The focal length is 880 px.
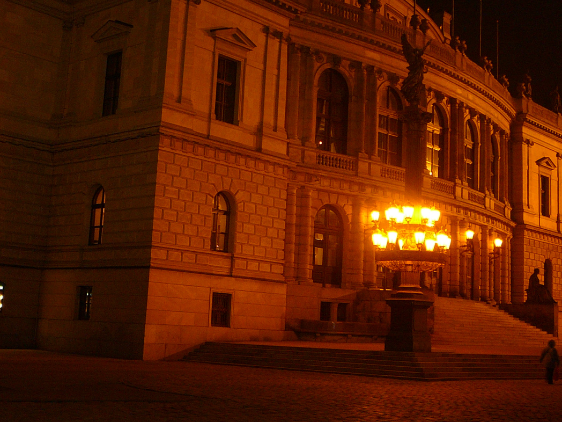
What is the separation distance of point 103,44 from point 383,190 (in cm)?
1621

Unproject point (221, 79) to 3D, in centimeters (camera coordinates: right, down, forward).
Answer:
(-248, -547, 3641)

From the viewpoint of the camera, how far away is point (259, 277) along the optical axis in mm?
36780

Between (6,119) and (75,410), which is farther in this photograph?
(6,119)

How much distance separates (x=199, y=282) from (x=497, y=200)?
28553mm

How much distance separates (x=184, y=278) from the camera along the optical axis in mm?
33681

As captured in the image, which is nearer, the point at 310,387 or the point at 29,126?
the point at 310,387

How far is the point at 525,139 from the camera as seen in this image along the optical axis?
6223 centimetres

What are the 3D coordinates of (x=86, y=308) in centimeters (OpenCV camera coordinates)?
(-763, 382, 3494)

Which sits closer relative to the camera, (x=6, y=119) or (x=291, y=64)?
(x=6, y=119)

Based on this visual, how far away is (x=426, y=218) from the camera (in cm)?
3082

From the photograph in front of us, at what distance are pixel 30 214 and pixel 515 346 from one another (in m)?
23.7

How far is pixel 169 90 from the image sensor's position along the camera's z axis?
110 ft

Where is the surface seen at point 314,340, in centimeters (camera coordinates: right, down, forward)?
(143, 550, 3770)

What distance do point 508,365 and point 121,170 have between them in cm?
1606

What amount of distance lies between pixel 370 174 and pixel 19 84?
17676 mm

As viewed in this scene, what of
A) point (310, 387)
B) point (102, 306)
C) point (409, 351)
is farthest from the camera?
point (102, 306)

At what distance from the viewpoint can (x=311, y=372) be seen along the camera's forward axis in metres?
28.0

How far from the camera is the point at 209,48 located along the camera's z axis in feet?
116

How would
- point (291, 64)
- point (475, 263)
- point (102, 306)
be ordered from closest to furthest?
point (102, 306), point (291, 64), point (475, 263)

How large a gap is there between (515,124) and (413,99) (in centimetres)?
3599

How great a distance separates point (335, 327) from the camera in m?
37.7

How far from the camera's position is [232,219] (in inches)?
1425
